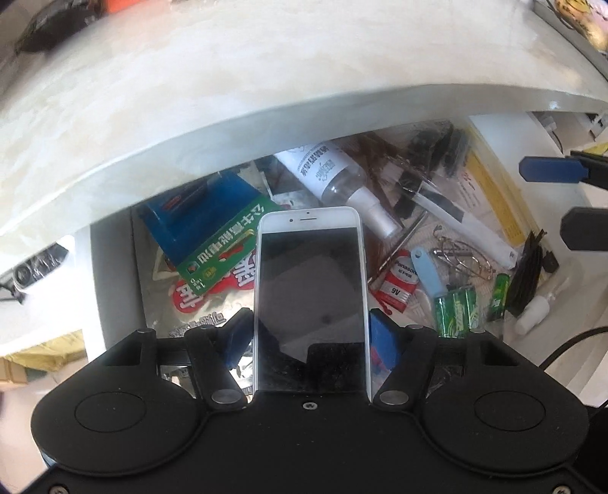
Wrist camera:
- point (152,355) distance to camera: 3.0in
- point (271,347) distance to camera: 5.1in
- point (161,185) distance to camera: 5.2in
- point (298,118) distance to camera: 5.1in
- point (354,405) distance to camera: 2.4in
